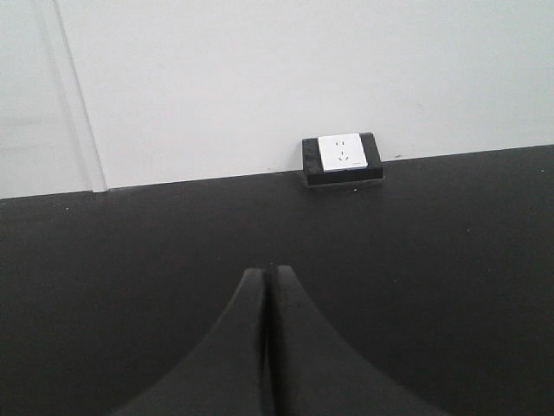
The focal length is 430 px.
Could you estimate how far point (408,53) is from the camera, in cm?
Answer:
I'd say 82.4 centimeters.
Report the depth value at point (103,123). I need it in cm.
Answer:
Approximately 84.0 centimeters.
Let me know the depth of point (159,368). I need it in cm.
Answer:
About 42.9 centimeters.
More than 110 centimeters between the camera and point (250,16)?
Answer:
No
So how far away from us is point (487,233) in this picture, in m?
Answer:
Looks like 0.613 meters.
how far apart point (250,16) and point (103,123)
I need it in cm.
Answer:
About 35.0 centimeters.
